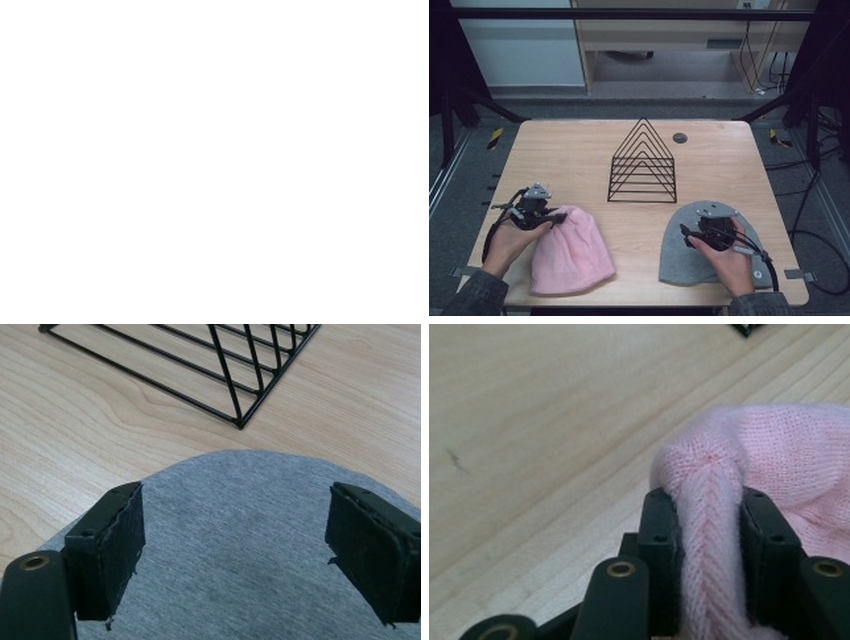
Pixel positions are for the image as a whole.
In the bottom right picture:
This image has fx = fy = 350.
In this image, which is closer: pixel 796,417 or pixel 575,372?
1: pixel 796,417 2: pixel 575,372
1
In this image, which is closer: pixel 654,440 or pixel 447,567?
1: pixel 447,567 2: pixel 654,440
1
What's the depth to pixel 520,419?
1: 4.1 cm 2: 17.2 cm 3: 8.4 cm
2
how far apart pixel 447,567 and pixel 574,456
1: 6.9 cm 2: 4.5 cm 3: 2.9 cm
1
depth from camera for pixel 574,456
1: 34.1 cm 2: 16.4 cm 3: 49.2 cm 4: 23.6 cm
2
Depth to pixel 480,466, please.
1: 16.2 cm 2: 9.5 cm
1
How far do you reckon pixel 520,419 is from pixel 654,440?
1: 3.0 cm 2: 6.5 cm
2
